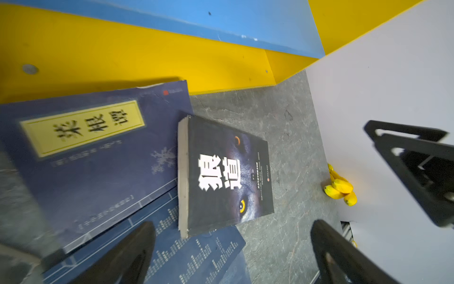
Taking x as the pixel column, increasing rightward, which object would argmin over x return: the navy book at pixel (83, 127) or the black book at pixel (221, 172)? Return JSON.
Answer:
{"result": "the navy book"}
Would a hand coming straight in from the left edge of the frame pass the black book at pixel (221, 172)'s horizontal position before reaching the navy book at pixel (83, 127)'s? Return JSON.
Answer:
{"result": "no"}
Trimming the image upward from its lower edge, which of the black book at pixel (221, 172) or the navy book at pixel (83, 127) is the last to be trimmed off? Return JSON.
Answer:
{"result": "the navy book"}
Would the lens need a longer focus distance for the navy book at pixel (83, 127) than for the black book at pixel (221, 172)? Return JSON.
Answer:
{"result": "no"}
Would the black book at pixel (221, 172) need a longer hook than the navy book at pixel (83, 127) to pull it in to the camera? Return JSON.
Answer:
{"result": "yes"}
